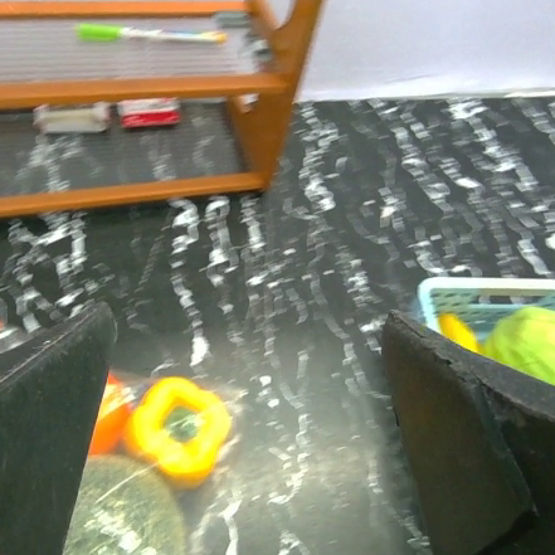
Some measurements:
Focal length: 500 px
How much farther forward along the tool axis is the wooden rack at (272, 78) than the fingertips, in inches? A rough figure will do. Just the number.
14

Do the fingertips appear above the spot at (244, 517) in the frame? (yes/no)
yes

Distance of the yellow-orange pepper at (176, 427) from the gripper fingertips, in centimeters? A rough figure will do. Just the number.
23

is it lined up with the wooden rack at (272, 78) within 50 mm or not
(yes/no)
no

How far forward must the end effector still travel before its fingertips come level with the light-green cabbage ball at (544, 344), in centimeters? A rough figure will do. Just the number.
13

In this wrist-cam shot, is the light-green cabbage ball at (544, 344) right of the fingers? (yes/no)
yes

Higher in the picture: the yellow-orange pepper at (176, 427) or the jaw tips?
the jaw tips

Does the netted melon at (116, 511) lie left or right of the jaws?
left

